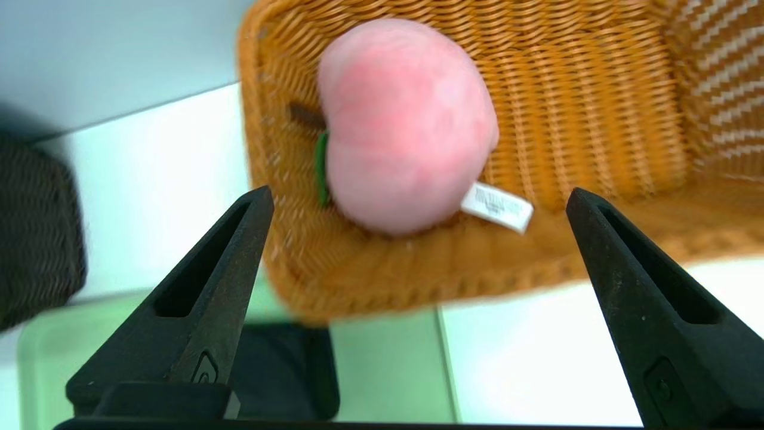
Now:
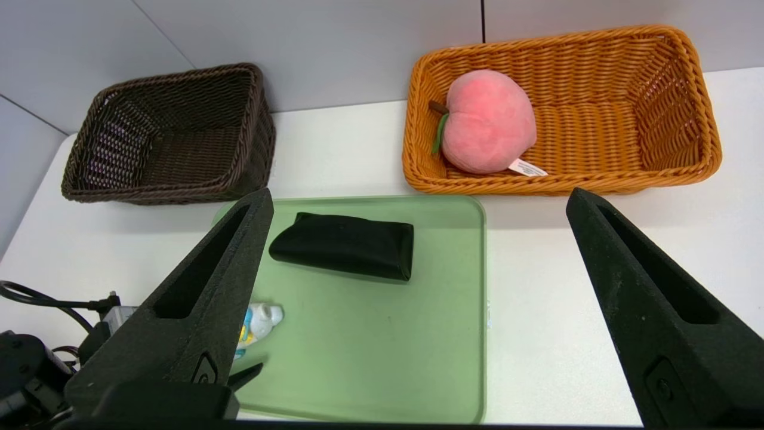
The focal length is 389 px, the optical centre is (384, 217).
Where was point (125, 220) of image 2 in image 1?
out of view
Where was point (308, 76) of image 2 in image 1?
[64, 80]
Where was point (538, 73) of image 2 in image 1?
[481, 2]
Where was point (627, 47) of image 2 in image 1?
out of view
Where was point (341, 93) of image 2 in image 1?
[147, 90]
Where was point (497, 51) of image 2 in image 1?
out of view
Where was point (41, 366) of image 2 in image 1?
out of view
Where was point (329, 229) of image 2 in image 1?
hidden
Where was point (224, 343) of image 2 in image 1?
on the gripper
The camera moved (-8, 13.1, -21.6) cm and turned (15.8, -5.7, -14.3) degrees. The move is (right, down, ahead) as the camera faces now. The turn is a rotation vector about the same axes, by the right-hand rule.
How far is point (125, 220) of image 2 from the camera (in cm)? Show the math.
Match in image 1: out of view, so can't triangulate
Depth ~ 62.1 cm
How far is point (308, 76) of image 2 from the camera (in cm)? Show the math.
Match in image 1: (64, 80)
Lens distortion: small
Without the rotation = (64, 80) rotated by (-15.8, 5.7, 14.3) degrees = (169, 138)
Shift in x = 169 - 308 = -139 px
Pixels from centre = 169 - 384 = -215 px
Depth = (focal length * move right - pixels from centre * move ahead) / shift = (389 * (-8) - (-215) * (-21.6)) / (-139) = (-3112 - 4644) / (-139) = -7756 / (-139) = 55.8 cm
